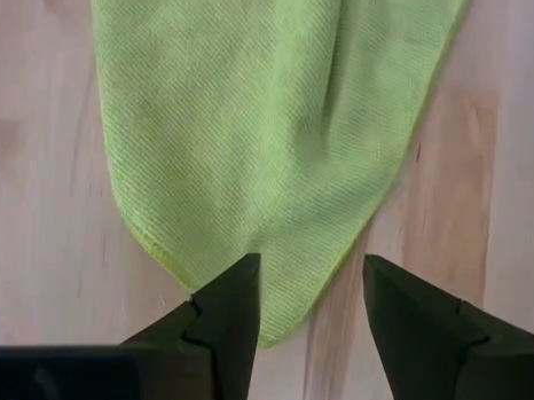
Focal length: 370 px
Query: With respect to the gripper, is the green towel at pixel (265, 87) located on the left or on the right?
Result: left
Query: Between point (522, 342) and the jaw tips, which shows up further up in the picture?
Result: the jaw tips
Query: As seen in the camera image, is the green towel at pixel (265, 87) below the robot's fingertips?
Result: no
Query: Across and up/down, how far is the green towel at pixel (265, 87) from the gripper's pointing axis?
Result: left: 0.017 m; up: 0.048 m
